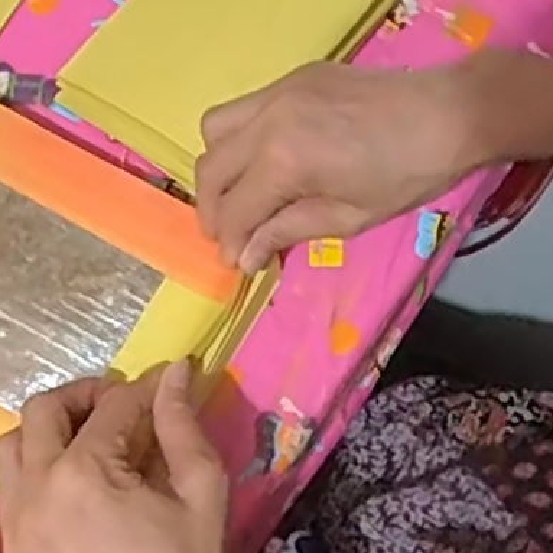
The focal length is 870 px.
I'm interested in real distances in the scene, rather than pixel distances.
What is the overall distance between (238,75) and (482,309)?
0.624m

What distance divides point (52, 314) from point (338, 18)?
0.697 feet

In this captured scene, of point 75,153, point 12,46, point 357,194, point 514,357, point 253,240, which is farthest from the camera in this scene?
point 514,357

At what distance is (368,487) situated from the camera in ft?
1.936

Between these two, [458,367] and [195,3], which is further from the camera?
[458,367]

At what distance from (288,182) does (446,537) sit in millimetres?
270

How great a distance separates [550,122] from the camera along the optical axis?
13.67 inches

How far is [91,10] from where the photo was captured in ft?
1.632

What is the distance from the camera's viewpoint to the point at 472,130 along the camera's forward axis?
13.75 inches

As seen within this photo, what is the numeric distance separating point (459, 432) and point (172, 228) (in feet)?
0.839

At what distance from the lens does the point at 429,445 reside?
1.870 ft

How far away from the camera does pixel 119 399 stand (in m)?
0.358

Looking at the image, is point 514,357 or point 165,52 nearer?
point 165,52

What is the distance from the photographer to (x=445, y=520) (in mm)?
527

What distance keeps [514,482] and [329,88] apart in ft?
0.872

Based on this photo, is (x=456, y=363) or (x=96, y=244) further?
(x=456, y=363)

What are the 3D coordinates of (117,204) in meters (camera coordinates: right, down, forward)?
(-0.080, -0.036, 0.433)

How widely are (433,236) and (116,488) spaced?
22.1cm

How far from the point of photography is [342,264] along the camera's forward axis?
17.91 inches

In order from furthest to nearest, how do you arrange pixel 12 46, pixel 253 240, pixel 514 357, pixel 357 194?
pixel 514 357 > pixel 12 46 > pixel 253 240 > pixel 357 194

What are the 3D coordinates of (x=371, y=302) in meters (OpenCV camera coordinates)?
(0.049, 0.013, 0.452)

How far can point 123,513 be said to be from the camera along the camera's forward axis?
1.070 ft

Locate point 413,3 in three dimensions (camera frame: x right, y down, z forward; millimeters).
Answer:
(80, -159, 499)
